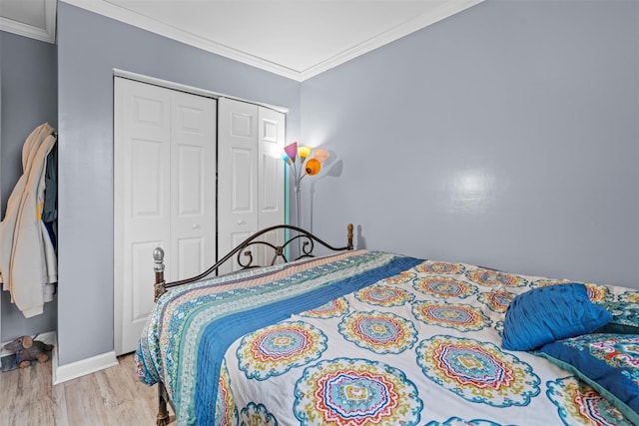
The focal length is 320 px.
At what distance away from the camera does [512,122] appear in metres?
1.98

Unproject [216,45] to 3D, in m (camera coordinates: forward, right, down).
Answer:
(2.77, -0.91, -1.48)

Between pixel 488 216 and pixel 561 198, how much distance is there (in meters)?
0.41

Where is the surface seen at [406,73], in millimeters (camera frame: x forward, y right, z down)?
(2521, 699, -1118)

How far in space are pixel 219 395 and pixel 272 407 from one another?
28 cm

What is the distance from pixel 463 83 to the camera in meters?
2.20

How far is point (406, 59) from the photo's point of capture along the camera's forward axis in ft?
8.28

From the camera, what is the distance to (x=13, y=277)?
7.02ft

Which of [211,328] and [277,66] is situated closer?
[211,328]

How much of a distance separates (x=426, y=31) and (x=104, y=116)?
8.09 feet

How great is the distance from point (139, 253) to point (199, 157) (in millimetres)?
935

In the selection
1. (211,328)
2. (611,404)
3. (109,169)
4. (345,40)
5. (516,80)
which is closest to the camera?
(611,404)

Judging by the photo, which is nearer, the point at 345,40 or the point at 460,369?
the point at 460,369

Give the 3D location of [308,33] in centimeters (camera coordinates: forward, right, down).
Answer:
(262, -10, -149)

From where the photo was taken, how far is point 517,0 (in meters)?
1.95

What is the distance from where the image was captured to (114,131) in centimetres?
234

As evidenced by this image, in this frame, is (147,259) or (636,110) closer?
(636,110)

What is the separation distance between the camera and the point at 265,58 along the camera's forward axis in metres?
3.05

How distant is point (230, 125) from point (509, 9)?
229 cm

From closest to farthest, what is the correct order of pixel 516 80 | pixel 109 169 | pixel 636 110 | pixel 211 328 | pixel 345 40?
pixel 211 328 → pixel 636 110 → pixel 516 80 → pixel 109 169 → pixel 345 40

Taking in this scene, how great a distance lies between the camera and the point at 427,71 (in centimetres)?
239

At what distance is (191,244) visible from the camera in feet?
9.00

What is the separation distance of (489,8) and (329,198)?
191cm
